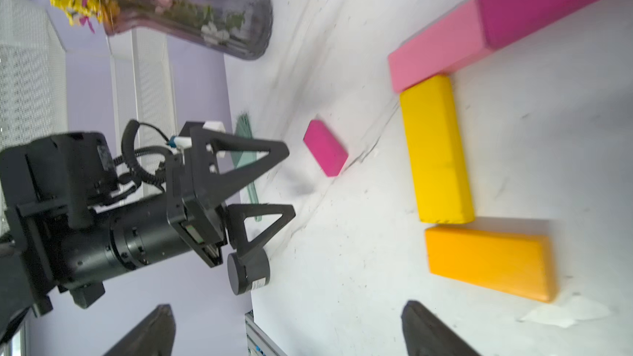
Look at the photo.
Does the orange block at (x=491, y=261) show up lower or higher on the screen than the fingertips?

Higher.

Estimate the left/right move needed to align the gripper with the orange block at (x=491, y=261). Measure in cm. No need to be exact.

Right 12 centimeters.

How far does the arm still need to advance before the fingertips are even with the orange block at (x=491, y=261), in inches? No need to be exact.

2 inches.

